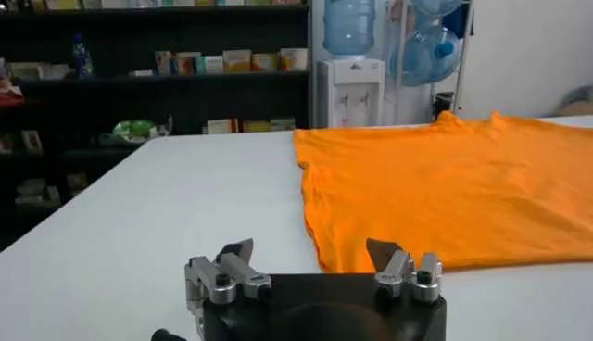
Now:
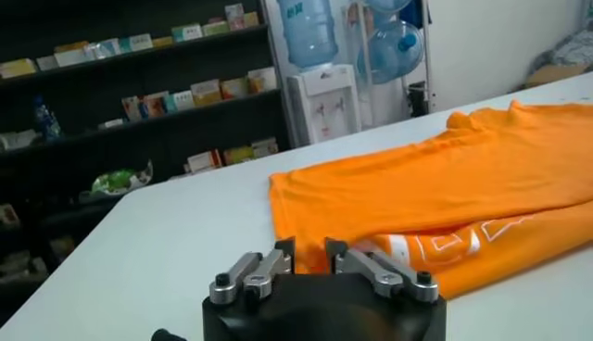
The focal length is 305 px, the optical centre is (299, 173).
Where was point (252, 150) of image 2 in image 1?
[270, 126]
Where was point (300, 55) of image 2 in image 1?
[335, 42]
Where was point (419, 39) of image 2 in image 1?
[457, 49]
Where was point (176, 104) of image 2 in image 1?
[206, 66]
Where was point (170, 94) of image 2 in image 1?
[202, 55]
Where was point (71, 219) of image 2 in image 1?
[89, 156]
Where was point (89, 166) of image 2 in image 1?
[113, 110]
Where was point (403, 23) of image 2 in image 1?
[444, 30]
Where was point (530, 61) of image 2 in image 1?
[566, 92]
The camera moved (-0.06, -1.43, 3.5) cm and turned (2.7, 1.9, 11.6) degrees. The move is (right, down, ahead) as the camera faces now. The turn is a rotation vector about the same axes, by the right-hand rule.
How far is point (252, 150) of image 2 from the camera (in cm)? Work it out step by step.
Match in image 1: (270, 126)
Lens distortion: small
Without the rotation = (270, 126) rotated by (-2.7, -1.9, -11.6) degrees = (253, 148)
Shift in y = 148 - 150 = -2 px, too small to triangulate
Depth by eye ≈ 180.9 cm
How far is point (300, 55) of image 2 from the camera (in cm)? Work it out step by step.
Match in image 1: (335, 42)
Lens distortion: small
Without the rotation = (335, 42) rotated by (-2.7, -1.9, -11.6) degrees = (299, 55)
Shift in x = 299 - 300 = -1 px, too small to triangulate
Depth by eye ≈ 155.0 cm
